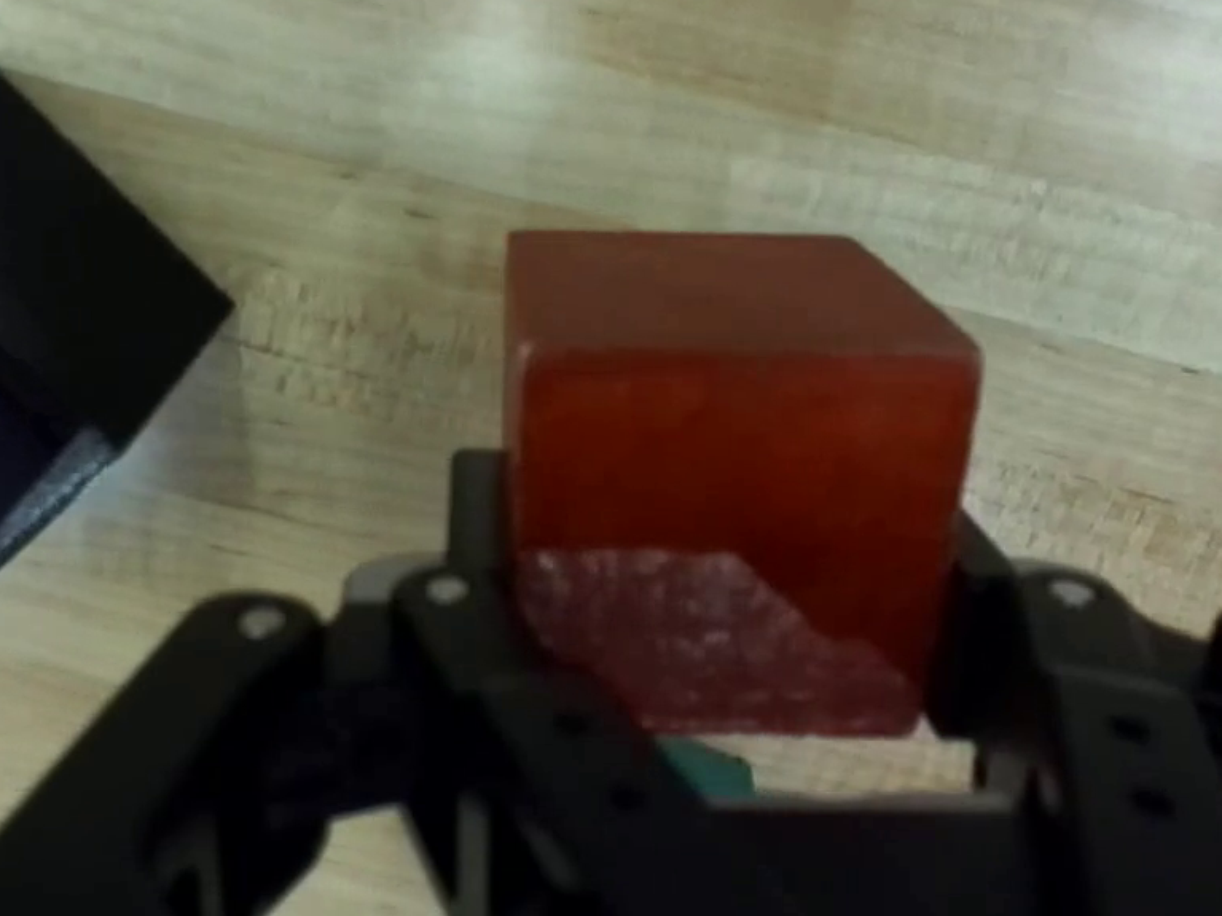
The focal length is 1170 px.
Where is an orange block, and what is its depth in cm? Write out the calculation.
Location: (741, 383)
Edge pixels: (509, 479), (959, 487)
Span in pixels = √((959 - 509)² + (487 - 479)²) = 450 px
True span ≈ 4.8 cm
Depth = focal length · true span / span in pixels = 1170 · 4.8 / 450 = 12.5 cm
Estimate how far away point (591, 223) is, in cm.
21.5
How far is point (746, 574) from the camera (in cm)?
13.0
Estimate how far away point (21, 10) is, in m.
0.209
